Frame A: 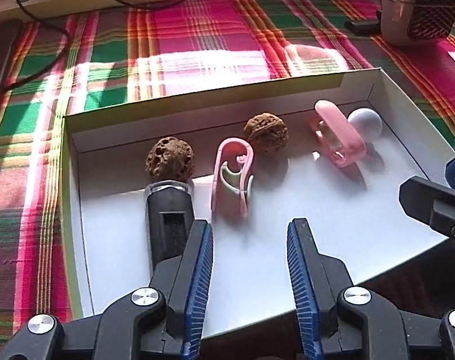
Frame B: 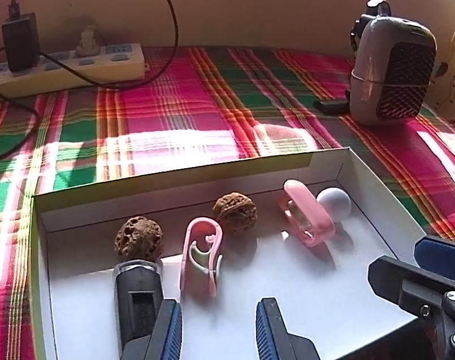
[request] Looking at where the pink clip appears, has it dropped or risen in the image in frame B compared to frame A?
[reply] Dropped.
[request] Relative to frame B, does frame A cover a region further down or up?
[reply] Down.
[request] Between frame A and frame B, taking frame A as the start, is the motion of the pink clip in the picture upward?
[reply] No.
